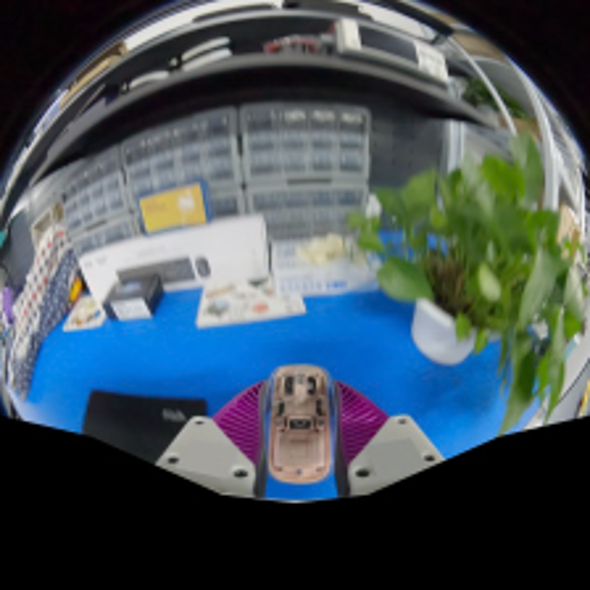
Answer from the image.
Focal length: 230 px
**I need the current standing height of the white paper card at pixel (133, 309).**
It's 4.9 centimetres tall.

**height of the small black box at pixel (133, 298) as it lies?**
Its top is 5.5 centimetres up.

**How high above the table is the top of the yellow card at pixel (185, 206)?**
It reaches 22.3 centimetres.

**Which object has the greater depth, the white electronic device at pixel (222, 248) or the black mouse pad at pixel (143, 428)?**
Probably the white electronic device.

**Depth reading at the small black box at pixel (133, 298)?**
Around 40.1 centimetres.

